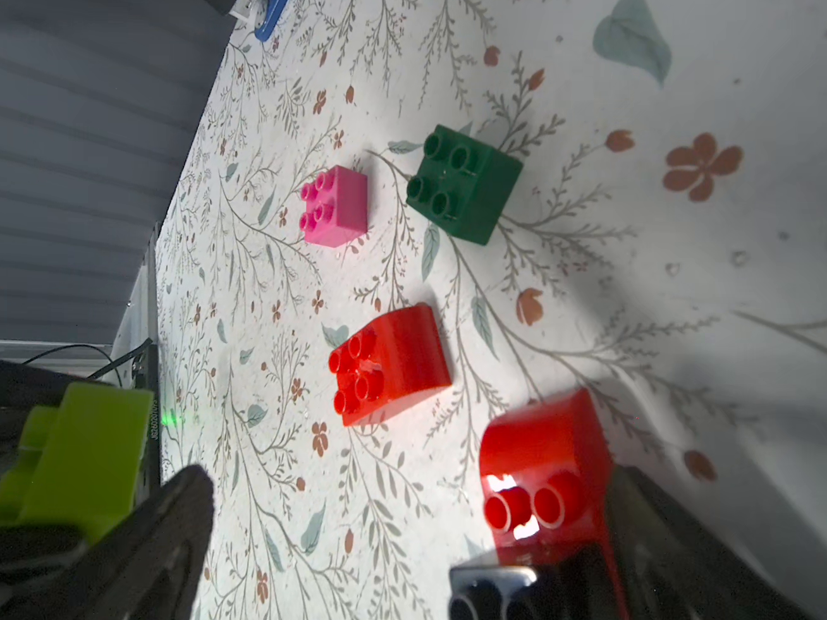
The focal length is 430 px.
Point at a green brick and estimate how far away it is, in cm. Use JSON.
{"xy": [459, 189], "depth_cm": 15.1}
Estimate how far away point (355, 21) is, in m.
0.271
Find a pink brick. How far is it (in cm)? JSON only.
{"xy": [337, 195], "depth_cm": 21.6}
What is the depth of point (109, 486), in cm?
9.5
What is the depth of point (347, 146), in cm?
25.4
